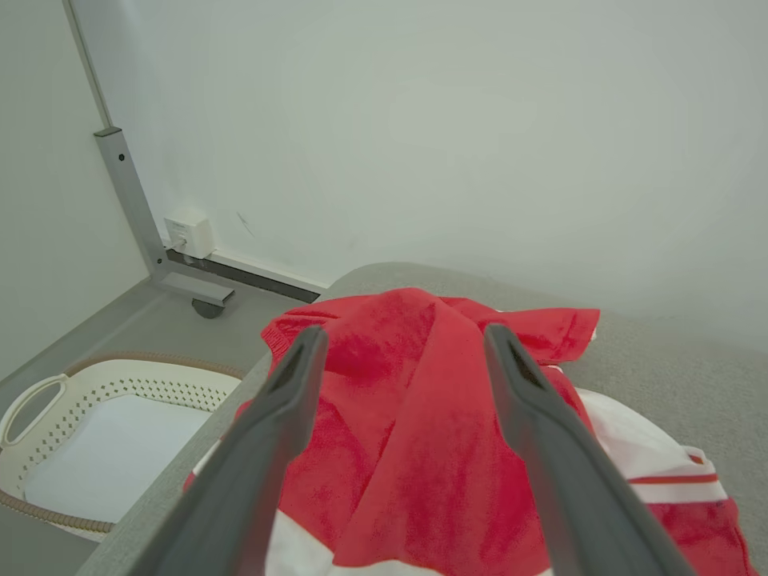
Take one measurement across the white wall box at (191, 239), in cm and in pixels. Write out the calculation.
Actual span ≈ 11.1 cm
Edges: (184, 209), (195, 257)
Apparent span = sqrt((195 - 184)^2 + (257 - 209)^2) = 49 px
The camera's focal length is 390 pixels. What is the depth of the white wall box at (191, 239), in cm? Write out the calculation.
Distance = focal length * actual span / apparent span = 390 * 11.1 / 49 = 88.3 cm
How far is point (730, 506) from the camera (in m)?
0.170
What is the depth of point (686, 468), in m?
0.183
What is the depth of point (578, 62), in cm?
48.0
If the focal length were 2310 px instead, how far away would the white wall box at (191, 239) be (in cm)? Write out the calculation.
Distance = focal length * actual span / apparent span = 2310 * 11.1 / 49 = 523.3 cm
